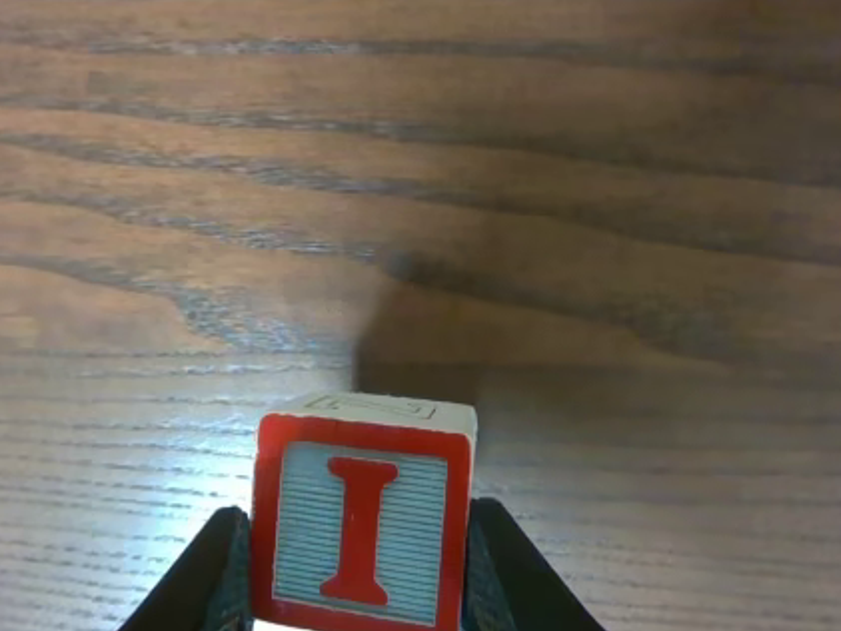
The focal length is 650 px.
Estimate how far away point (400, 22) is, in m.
0.13
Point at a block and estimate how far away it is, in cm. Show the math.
Position in the image: (362, 464)
Opposite edges: (253, 509), (466, 528)
Span in pixels = sqrt((466 - 253)**2 + (528 - 509)**2) = 214 px
True span ~ 2.8 cm
Distance from the camera = focal length * true span / span in pixels = 650 * 2.8 / 214 = 8.5 cm
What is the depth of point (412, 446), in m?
0.08
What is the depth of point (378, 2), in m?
0.13
